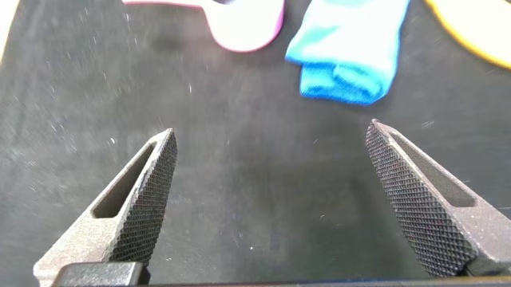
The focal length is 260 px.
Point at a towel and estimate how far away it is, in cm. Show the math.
Position in the image: (347, 52)
Edge pixels: (292, 38), (399, 54)
Span in pixels = √((399 - 292)² + (54 - 38)²) = 108 px
True span ≈ 10.1 cm
Distance = focal length · true span / span in pixels = 260 · 10.1 / 108 = 24.3 cm
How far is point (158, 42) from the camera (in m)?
0.29
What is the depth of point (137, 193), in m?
0.08
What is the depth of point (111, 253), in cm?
6.5
